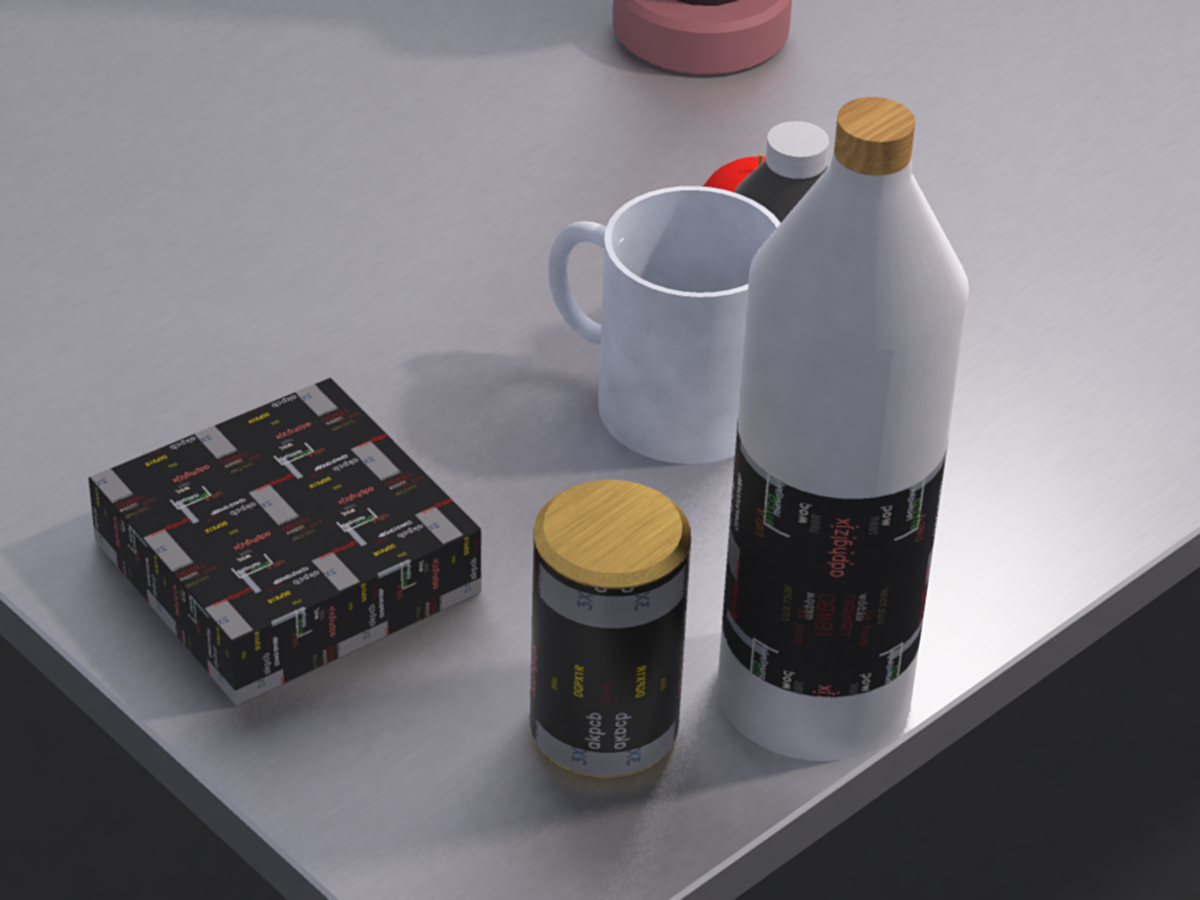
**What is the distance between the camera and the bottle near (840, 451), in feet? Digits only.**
4.0

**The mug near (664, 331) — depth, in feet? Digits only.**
4.7

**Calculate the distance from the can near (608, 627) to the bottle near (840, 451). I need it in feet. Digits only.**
0.4

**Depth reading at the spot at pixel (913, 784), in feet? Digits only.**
8.5

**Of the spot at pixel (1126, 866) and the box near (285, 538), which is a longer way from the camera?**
spot at pixel (1126, 866)

